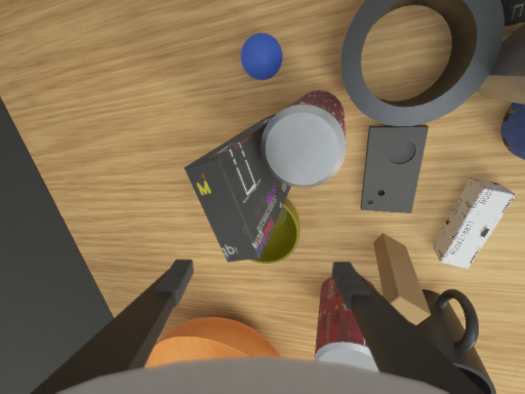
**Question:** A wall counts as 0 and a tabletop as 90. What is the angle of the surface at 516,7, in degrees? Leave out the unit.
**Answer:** 0

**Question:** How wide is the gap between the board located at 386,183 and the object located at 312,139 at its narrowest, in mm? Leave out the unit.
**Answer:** 26

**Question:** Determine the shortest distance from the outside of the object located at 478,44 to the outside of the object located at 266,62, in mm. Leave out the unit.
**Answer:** 53

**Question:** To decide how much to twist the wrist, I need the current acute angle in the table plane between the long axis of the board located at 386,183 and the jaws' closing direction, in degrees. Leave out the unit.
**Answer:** 86

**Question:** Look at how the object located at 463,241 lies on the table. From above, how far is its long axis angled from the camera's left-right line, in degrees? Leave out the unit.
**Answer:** 82

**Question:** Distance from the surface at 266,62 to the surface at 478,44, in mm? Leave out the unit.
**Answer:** 157

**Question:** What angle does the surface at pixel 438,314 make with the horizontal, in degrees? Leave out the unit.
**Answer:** 87

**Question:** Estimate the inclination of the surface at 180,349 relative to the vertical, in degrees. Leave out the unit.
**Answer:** 45

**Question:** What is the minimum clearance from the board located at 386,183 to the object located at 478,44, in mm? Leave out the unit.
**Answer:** 8

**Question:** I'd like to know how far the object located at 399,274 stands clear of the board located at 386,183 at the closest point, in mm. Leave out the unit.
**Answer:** 32

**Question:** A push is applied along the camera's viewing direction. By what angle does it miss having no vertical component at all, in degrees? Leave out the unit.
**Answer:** 61

